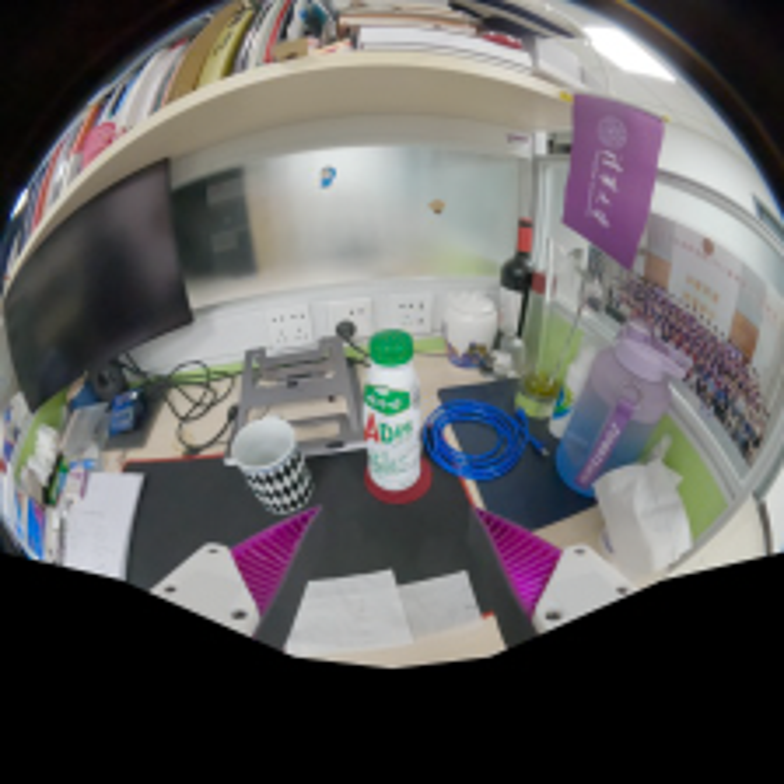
[request] How far back from the lens is the white bottle?
[a] 16.3 centimetres
[b] 28.7 centimetres
[reply] [b] 28.7 centimetres
[request] the white bottle how wide
[a] 3.1 centimetres
[b] 5.0 centimetres
[reply] [b] 5.0 centimetres
[request] the depth at the dark desk mat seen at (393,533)?
[a] 32.0 centimetres
[b] 52.1 centimetres
[reply] [a] 32.0 centimetres
